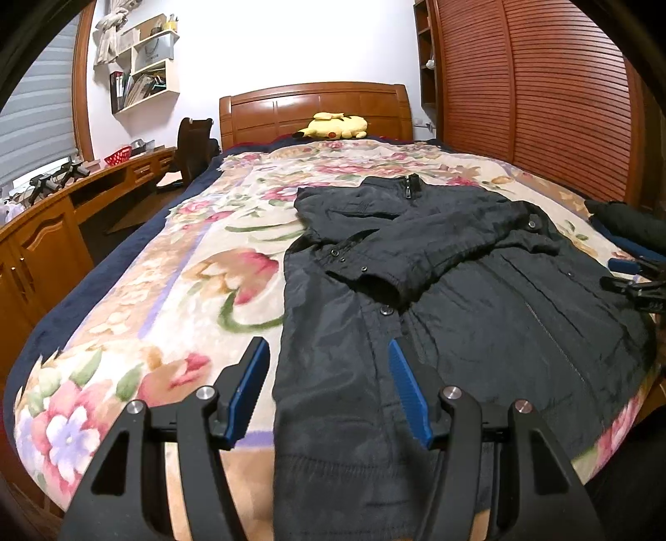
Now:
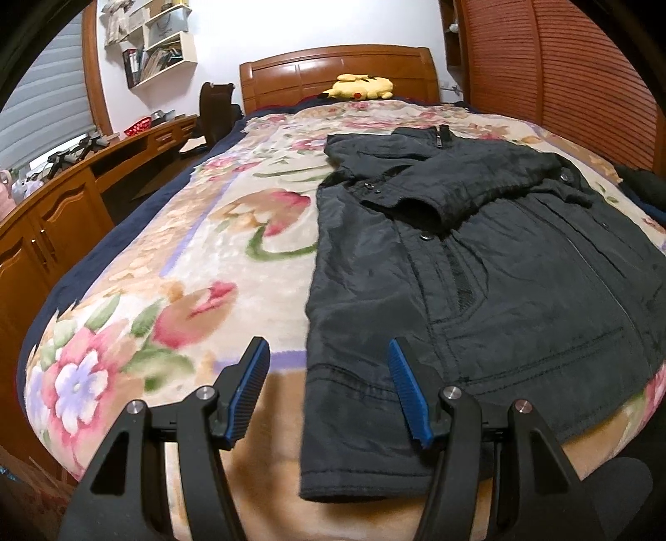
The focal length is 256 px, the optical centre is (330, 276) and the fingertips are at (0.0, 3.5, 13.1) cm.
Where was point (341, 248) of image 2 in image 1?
[304, 329]
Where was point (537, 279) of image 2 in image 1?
[486, 360]
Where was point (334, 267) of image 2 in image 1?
[297, 350]
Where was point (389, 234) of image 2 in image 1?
[351, 309]
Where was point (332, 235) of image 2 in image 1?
[296, 315]
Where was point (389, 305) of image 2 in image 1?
[346, 391]
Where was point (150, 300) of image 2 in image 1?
[131, 363]
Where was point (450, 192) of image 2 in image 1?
[411, 265]
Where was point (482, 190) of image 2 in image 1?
[444, 258]
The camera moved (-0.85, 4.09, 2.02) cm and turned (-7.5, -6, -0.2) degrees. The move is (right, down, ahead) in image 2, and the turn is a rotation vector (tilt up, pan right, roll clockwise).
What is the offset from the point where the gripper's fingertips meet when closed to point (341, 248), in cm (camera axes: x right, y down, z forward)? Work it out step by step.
Match in image 1: (304, 329)
Lens distortion: small
With the camera's turn undone = (304, 329) rotated by (7.5, 6, 0.2) degrees = (331, 295)
Shift in y = 295 − 248 = 47 px
Pixels from centre = 295 − 276 = 19 px
Depth = (focal length × move down − pixels from centre × move ahead) ÷ shift = (256 × 4.09 − 19 × 2.02) ÷ 47 = (1047.04 − 38.38) ÷ 47 = 1008.66 ÷ 47 = 21.5 cm
Right of the camera = (x − centre x) × depth ÷ focal length = (341 − 330) × 21.5 ÷ 256 = 0.9 cm
Down from the camera = (y − centre y) × depth ÷ focal length = (248 − 276) × 21.5 ÷ 256 = -2.4 cm
Offset = (right, down, depth) − fingertips = (0.9, -2.4, 21.5) − (0.0, 3.5, 13.1) = (0.9, -5.9, 8.4) cm
Between the fingers? no
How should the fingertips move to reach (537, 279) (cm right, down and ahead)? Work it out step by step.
Match in image 1: (486, 360)
Lens distortion: too large to triangulate
Depth ≈ 13.7 cm
Right of the camera ≈ 14.6 cm
Down from the camera ≈ 0.2 cm
Offset = (right, down, depth) − fingertips = (14.6, 0.2, 13.7) − (0.0, 3.5, 13.1) = (14.6, -3.3, 0.6) cm
Between the fingers? no
